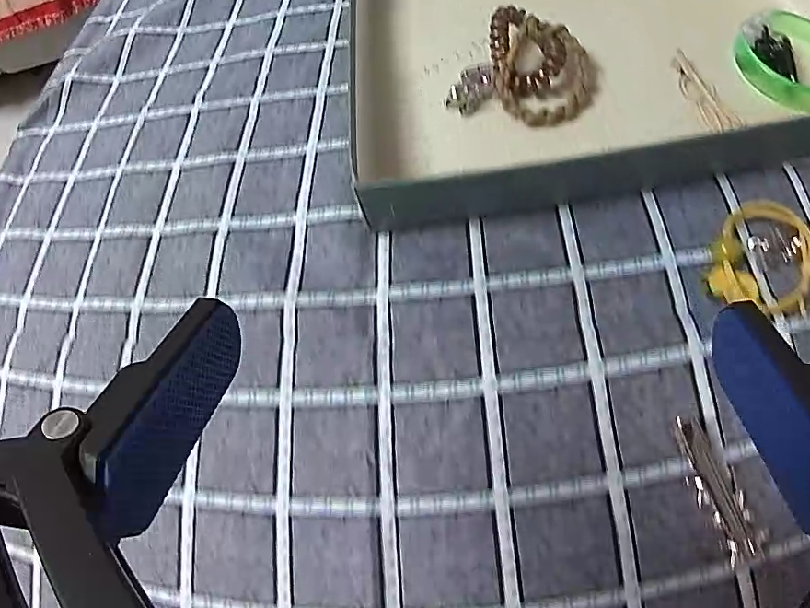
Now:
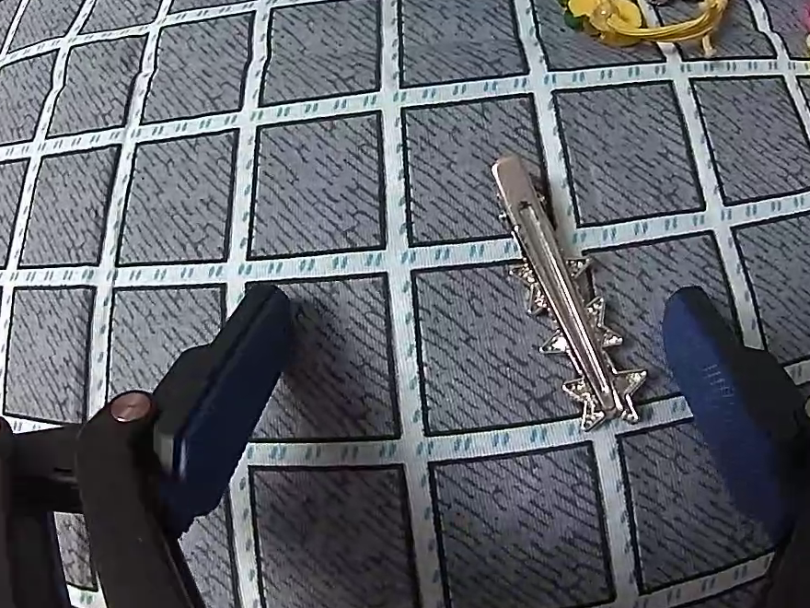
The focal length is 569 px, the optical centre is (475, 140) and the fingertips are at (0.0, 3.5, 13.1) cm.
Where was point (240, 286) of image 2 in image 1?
[506, 509]
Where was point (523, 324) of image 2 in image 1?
[695, 510]
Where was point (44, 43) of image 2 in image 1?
[262, 296]
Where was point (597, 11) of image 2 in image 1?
[730, 290]
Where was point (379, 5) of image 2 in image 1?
[574, 290]
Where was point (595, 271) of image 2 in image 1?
[736, 474]
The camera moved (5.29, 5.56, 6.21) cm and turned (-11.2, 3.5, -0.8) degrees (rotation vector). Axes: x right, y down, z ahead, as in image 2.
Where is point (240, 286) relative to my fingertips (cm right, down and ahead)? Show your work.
In image 1: (506, 509)
Lens distortion: too large to triangulate
Estimated depth ≈ 12.1 cm
Right of the camera ≈ -5.4 cm
Down from the camera ≈ 3.4 cm
From the fingertips = (right, down, depth) − fingertips = (-5.4, 3.4, 12.1) − (0.0, 3.5, 13.1) = (-5.4, -0.1, -1.0) cm
Would closing now pinch that exact spot? no
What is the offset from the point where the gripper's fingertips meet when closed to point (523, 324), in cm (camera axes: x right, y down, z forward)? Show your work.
In image 1: (695, 510)
Lens distortion: too large to triangulate
Estimated depth ≈ 11.8 cm
Right of the camera ≈ 1.0 cm
Down from the camera ≈ 4.0 cm
From the fingertips = (right, down, depth) − fingertips = (1.0, 4.0, 11.8) − (0.0, 3.5, 13.1) = (1.0, 0.5, -1.3) cm
Would closing now pinch that exact spot? yes
